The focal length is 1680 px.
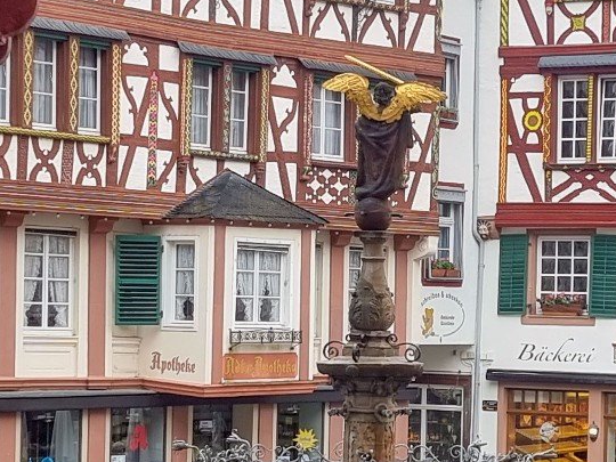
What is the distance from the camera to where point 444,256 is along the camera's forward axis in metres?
29.6

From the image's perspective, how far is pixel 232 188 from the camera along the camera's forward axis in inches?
966

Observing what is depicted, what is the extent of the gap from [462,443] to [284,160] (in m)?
6.78

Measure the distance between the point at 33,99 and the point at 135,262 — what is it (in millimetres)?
2769

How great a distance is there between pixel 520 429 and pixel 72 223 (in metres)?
9.61

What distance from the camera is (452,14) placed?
29.2 metres

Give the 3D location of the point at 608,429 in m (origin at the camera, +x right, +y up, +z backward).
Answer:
(5.13, -3.39, -28.31)

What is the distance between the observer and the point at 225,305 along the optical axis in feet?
78.3

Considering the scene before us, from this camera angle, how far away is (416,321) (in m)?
28.9

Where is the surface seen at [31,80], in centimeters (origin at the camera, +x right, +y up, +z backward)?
(-365, 199, -2283)

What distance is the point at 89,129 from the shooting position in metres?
23.7

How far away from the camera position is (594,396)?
2842 cm

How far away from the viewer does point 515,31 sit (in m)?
29.2

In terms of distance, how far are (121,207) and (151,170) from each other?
30.9 inches

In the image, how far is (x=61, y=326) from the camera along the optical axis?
23.6m

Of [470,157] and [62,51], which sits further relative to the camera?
[470,157]

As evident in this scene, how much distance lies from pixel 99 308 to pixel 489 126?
8701 millimetres

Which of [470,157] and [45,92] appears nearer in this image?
[45,92]

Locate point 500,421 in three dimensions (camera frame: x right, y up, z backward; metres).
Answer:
(3.38, -3.36, -29.34)

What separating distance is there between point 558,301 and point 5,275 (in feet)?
33.9
